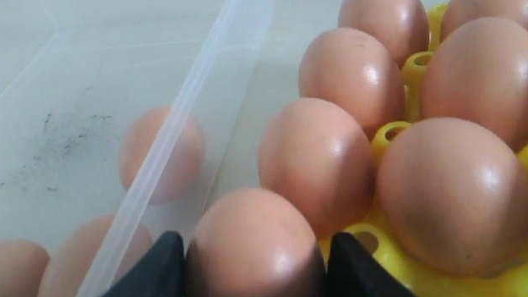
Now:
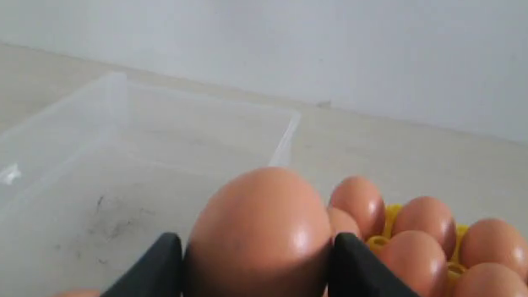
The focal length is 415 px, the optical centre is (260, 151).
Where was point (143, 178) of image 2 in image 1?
[97, 76]
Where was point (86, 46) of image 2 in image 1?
out of view
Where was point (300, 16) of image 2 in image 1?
out of view
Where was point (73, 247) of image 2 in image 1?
[18, 181]
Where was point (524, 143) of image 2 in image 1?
out of view
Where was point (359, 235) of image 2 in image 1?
[383, 57]
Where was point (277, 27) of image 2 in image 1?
out of view
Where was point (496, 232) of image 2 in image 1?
out of view
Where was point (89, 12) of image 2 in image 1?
out of view
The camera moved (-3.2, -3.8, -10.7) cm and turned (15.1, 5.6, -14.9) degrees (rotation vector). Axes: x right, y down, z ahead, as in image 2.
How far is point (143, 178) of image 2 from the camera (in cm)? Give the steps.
Match in image 1: (97, 76)
Lens distortion: small
Without the rotation = (97, 76) rotated by (-15.1, -5.6, 14.9) degrees = (65, 139)
Parallax in x = 65 − 143 = -78 px
Pixels from centre = 65 − 260 = -195 px
Depth = (focal length × move right − pixels from centre × move ahead) ÷ parallax = (415 × (-3.2) − (-195) × (-10.7)) ÷ (-78) = (-1328 − 2086.5) ÷ (-78) = -3414.5 ÷ (-78) = 43.8 cm
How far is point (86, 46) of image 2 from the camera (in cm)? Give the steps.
Match in image 1: out of view, so can't triangulate
Estimated depth ≈ 73.6 cm
